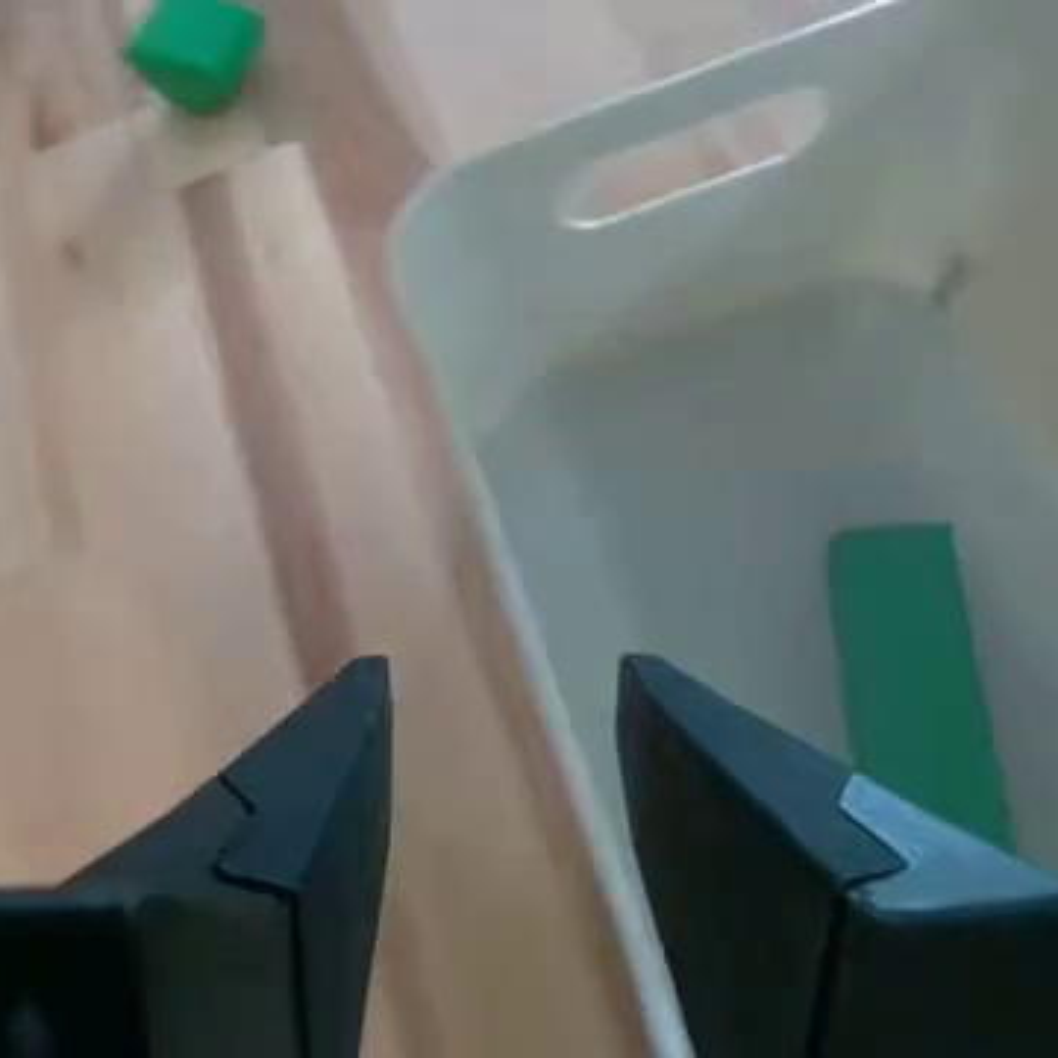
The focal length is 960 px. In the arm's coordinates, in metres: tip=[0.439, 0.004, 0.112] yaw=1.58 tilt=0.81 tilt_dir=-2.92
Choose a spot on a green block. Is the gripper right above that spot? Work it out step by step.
Green block: pixel (918, 718)
Spot straight below the gripper: (588, 829)
Offset right in the image ~ 0.070 m
Offset up in the image ~ 0.018 m
Image right, in the arm's axes = (cos(yaw), sin(yaw)) = (cos(1.58), sin(1.58)) = (-0.009, 1.000)
Image up, in the arm's axes = (-sin(yaw), cos(yaw)) = (-1.000, -0.009)
Move = offset right * image right + offset up * image up = 0.070 * (-0.009, 1.000) + 0.018 * (-1.000, -0.009) = (-0.019, 0.070) m
New position = tip + move = (0.439, 0.004) + (-0.019, 0.070) = (0.420, 0.074) m
Distance to move = sqrt((-0.019)**2 + 0.070**2) = 0.073 m
Lined up (within 0.02 m)? 0.073 >= 0.02, so no
